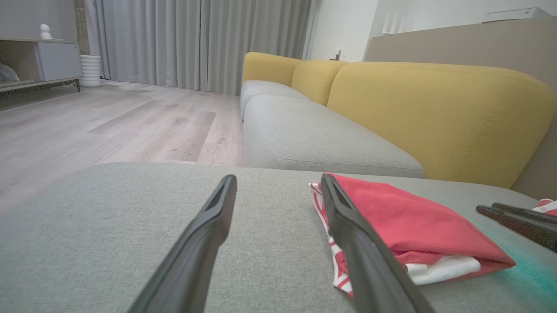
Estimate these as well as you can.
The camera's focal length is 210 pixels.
Question: Do you have the cloth in sight? (Y/N)
Answer: Y

Question: Where along the depth axis is pixel (286,251), counting from the camera (m)? Just the number.
Answer: 0.22

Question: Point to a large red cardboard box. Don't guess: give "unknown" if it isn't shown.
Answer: unknown

